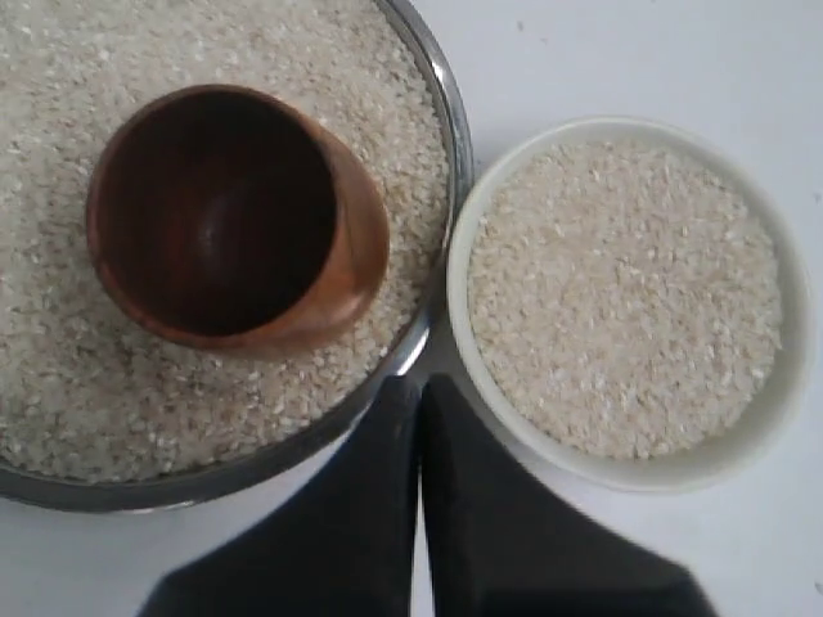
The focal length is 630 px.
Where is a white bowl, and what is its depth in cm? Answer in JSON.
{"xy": [696, 468], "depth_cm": 20.7}
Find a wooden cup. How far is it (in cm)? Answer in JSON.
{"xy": [238, 224], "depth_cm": 22.1}
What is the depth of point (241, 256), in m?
0.22
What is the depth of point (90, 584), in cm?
21.9
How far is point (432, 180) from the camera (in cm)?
23.9
